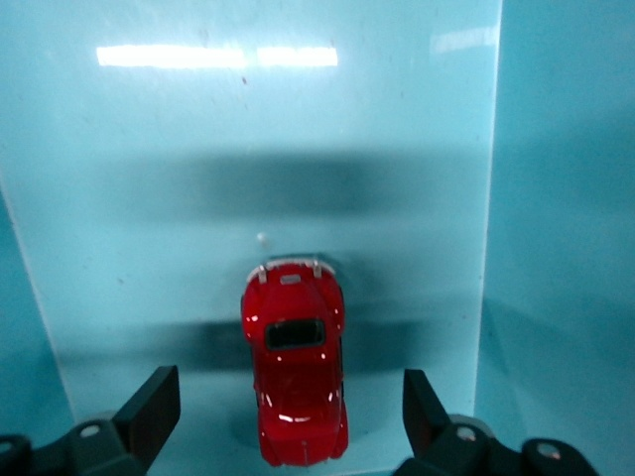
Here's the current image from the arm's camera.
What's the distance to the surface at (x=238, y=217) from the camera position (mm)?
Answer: Approximately 176 mm.
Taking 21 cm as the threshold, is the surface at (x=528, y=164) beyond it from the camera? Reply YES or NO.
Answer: NO
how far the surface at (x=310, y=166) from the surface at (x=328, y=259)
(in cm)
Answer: Looks like 4.6 cm.
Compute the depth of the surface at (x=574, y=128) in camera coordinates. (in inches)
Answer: Depth: 5.1 in.
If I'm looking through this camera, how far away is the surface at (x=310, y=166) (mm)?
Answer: I'd say 172 mm.
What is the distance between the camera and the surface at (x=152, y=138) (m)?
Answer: I'd say 0.161 m.
